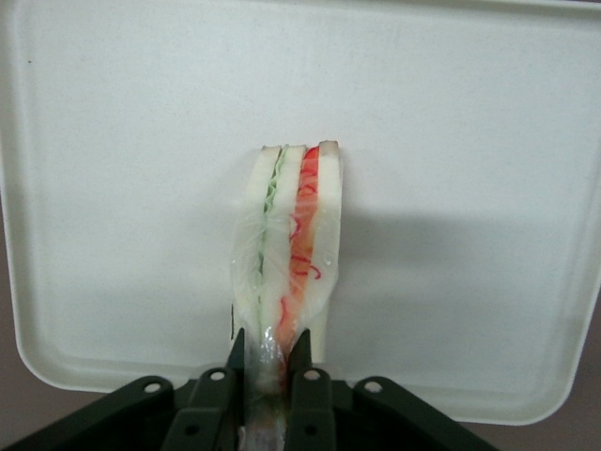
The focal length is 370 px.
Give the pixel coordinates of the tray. [488, 141]
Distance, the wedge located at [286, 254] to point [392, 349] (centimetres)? ~14.3 cm
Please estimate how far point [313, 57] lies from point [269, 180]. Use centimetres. ~8.5 cm
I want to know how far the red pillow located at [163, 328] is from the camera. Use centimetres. I don't see any red pillow in this image.
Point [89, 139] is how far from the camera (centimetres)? ~22.5 cm
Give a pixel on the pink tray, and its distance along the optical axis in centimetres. This photo doesn't show any pink tray.
